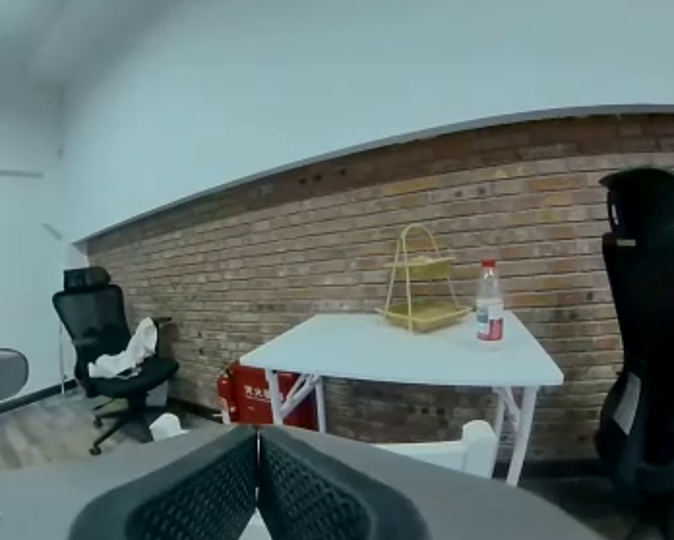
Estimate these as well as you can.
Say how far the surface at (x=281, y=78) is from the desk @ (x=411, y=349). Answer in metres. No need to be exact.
1.19
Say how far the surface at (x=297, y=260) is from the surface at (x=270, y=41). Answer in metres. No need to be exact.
1.04
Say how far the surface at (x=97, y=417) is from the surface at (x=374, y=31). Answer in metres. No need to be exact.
2.69
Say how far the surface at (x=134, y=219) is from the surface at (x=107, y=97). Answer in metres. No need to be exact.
1.06
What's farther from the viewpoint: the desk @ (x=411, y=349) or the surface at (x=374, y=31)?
surface at (x=374, y=31)
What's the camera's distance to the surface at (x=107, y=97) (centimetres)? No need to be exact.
163
